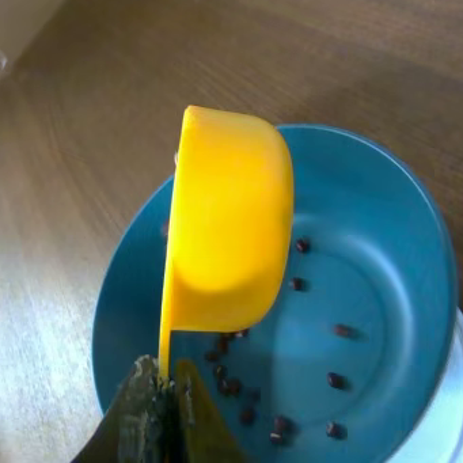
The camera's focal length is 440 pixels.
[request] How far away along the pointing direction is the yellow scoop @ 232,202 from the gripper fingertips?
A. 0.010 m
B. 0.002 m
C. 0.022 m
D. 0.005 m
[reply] C. 0.022 m
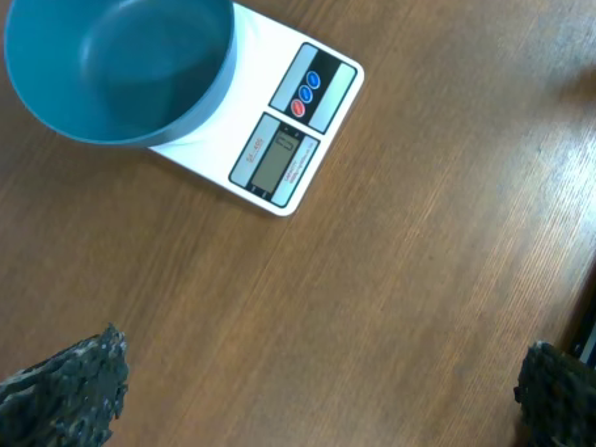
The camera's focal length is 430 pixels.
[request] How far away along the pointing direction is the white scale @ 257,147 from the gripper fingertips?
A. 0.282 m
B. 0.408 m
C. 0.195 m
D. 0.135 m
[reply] A. 0.282 m
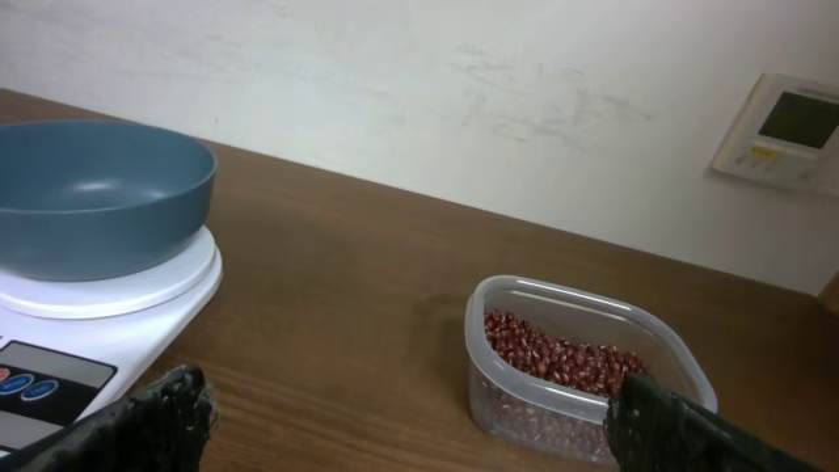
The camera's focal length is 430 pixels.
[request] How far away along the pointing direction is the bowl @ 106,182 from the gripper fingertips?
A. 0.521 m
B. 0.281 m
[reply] B. 0.281 m
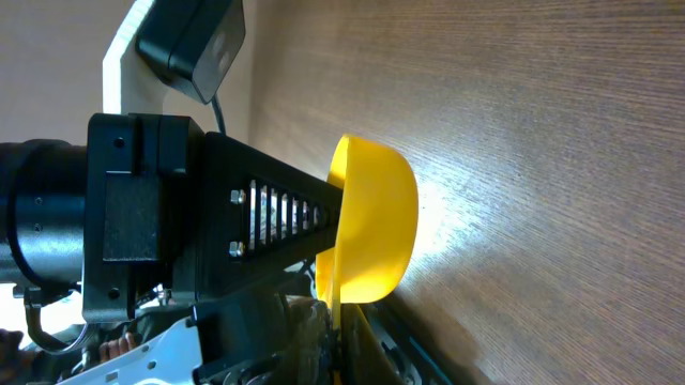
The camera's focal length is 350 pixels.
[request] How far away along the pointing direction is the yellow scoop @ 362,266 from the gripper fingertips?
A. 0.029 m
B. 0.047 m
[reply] A. 0.029 m
